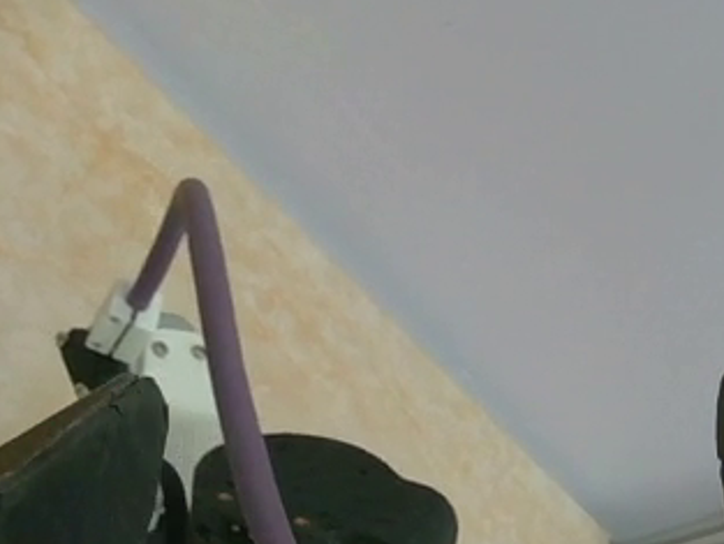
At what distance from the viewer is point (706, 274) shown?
2.611ft

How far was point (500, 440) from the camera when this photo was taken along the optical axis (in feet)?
3.035

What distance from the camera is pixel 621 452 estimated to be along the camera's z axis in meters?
0.970

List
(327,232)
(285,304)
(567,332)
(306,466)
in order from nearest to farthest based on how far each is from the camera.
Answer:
1. (306,466)
2. (285,304)
3. (327,232)
4. (567,332)

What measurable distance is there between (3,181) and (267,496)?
1.189ft

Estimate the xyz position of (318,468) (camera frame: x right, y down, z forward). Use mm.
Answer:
(-11, 53, 270)

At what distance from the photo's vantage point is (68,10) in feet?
2.140

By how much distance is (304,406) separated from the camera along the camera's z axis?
2.267 ft

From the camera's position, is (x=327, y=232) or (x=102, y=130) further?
(x=327, y=232)

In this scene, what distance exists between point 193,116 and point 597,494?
0.584 m

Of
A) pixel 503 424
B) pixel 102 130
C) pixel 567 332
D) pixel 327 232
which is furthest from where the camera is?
pixel 503 424

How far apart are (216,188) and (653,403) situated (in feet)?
1.524

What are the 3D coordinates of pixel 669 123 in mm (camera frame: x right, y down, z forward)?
(220, -105, 697)

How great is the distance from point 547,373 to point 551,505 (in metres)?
0.151

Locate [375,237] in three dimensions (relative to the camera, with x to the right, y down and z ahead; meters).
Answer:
(0.013, -0.027, 0.796)

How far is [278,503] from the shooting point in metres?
0.243

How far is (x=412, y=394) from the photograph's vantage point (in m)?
0.822

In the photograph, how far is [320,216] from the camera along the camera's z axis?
78.6cm

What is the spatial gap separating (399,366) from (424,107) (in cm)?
23.0

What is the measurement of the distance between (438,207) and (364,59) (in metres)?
0.140

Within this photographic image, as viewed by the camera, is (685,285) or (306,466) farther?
(685,285)

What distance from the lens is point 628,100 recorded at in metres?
0.685
